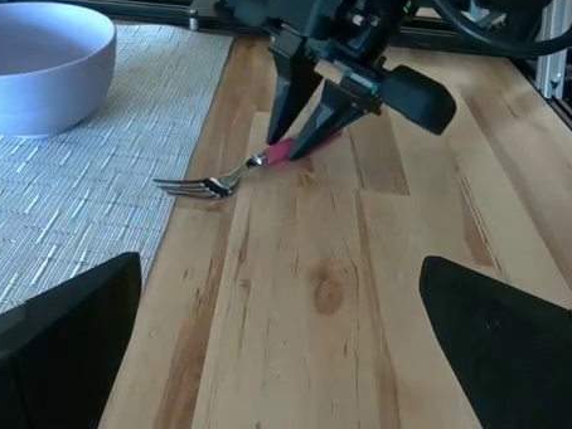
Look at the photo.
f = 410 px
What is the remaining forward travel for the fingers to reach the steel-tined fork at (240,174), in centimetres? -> 21.6 centimetres
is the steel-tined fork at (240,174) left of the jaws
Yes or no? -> yes
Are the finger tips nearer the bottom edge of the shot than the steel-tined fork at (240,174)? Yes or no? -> yes
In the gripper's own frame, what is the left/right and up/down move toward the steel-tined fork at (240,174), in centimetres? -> 2.1 centimetres to the left and 3.1 centimetres down
